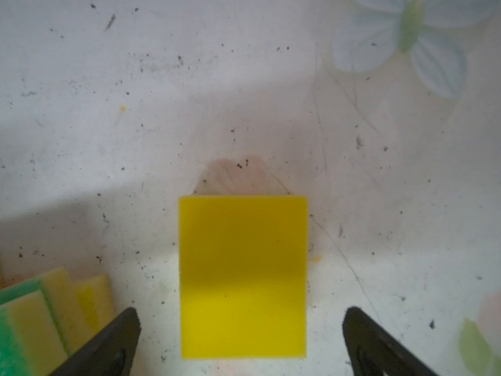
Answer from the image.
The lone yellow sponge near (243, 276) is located 2cm from the end effector's fingertips.
